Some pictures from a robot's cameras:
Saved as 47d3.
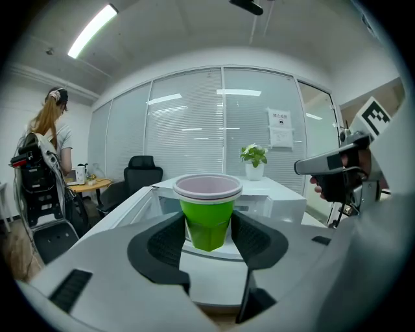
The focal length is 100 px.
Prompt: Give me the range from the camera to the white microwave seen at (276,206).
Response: 19.0 cm

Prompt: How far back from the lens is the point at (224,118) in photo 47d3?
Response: 112.3 cm

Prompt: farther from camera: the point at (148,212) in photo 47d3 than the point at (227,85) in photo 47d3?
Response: no

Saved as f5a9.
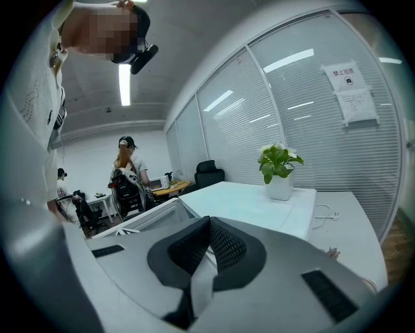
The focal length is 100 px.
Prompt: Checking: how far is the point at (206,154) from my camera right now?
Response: 171.5 cm

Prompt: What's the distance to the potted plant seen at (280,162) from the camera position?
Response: 19.1 cm

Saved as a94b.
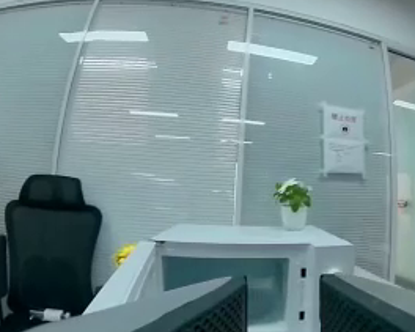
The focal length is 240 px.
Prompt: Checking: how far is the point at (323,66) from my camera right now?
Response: 151.0 cm

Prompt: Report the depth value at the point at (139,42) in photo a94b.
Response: 157.5 cm

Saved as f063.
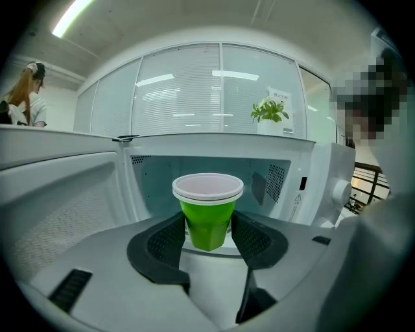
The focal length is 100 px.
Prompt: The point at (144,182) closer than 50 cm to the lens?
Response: yes

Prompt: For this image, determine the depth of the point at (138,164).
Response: 18.7 cm

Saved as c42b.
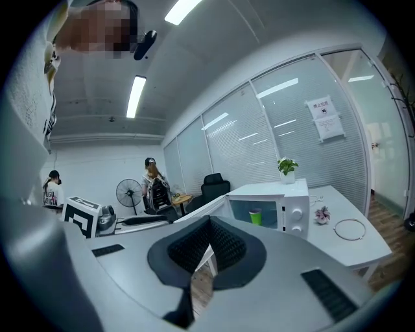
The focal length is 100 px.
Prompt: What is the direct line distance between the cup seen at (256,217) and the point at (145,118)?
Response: 343.0 cm

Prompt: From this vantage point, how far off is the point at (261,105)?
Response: 115.1 cm

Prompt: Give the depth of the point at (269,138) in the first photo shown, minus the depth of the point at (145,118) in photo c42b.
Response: -140.8 cm

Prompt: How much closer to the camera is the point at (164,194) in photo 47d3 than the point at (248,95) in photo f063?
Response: 62.2 cm

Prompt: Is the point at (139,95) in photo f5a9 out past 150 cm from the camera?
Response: yes

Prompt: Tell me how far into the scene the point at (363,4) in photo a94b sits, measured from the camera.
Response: 156.5 cm

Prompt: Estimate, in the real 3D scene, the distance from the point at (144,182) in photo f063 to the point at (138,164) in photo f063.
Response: 4.4 cm

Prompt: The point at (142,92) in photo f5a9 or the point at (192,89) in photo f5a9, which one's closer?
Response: the point at (192,89) in photo f5a9

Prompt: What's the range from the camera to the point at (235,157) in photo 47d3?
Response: 114.1 cm

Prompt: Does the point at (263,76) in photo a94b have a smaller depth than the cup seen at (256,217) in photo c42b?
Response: no

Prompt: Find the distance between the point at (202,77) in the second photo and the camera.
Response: 135.1 cm

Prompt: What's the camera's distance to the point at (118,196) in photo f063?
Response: 14.7 cm

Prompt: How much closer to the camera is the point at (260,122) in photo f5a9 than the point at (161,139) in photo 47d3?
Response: 38.7 cm

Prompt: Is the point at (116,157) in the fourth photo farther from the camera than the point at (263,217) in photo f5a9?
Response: no

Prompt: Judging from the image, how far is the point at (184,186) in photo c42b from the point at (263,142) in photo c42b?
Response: 230.2 cm

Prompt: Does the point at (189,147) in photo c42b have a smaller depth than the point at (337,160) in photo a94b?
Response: no

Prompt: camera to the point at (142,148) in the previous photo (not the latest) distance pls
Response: 16.1 cm

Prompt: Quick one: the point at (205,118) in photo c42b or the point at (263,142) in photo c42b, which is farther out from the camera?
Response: the point at (205,118) in photo c42b

